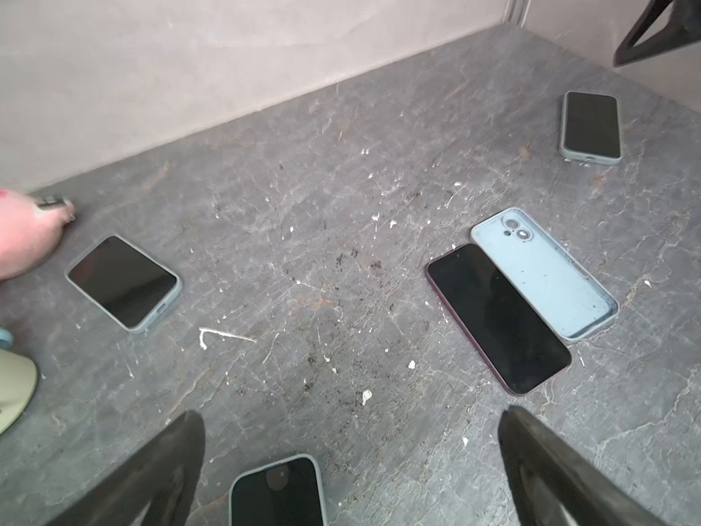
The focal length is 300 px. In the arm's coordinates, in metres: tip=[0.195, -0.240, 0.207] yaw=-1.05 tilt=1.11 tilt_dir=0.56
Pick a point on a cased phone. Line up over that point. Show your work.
Cased phone: at (278, 500)
Spot straight below the gripper: (366, 473)
Gap right in the picture: about -0.069 m
Gap up in the picture: about -0.016 m
Picture right, in the arm's axes = (cos(yaw), sin(yaw)) = (cos(-1.05), sin(-1.05)) = (0.498, -0.867)
Picture up, in the arm's axes = (-sin(yaw), cos(yaw)) = (0.867, 0.498)
Move = gap right * picture right + gap up * picture up = -0.069 * (0.498, -0.867) + (-0.016) * (0.867, 0.498) = (-0.048, 0.052) m
Goal = tip + move = (0.195, -0.240) + (-0.048, 0.052) = (0.147, -0.188) m
Distance to move = sqrt((-0.048)^2 + 0.052^2) = 0.071 m
Lined up before moving (within 0.02 m)? 0.071 >= 0.02, so no
